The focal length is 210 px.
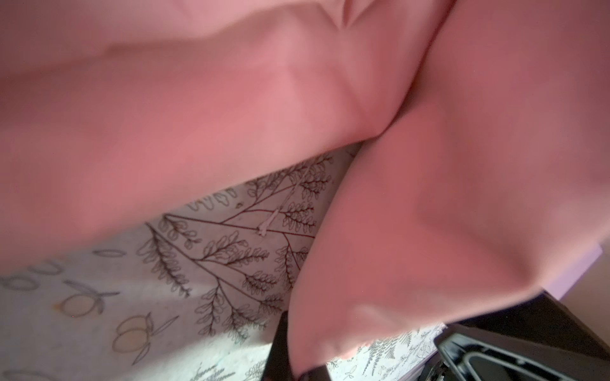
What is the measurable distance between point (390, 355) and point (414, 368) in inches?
6.02

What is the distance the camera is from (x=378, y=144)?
0.074m

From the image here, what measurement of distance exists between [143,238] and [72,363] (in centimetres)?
4.0

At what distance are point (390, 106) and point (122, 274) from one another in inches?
3.62

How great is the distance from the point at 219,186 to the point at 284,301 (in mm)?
68

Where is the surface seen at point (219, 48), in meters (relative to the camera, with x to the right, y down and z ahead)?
(-0.018, -0.033, 0.049)

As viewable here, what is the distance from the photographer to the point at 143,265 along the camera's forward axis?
0.207ft

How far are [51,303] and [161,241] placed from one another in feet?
0.090

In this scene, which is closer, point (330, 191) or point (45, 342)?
point (45, 342)

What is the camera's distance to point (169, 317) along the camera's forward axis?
7.4 cm

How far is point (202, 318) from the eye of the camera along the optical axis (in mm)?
81

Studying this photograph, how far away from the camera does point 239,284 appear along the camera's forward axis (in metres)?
0.086

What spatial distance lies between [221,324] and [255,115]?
0.255 feet

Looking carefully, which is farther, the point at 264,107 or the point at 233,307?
the point at 233,307

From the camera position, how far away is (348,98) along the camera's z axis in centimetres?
6.2

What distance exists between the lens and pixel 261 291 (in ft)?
0.307

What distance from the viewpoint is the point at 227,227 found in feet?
0.243

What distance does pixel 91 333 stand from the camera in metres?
0.062

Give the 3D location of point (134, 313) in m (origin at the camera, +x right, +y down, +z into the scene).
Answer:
(-0.050, 0.033, 0.066)

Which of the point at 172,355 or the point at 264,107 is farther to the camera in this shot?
the point at 172,355

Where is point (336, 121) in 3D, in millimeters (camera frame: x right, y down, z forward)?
(12, -22, 64)
